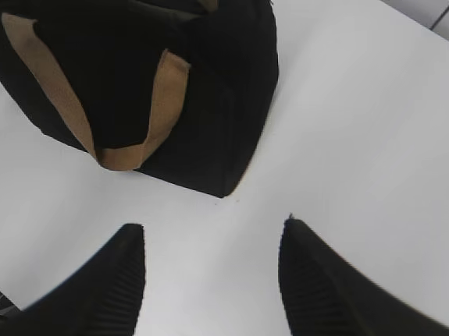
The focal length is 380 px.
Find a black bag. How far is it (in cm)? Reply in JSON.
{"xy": [158, 87], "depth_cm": 29.8}
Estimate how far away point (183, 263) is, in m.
0.415
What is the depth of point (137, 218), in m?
0.430
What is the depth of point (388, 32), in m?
0.460
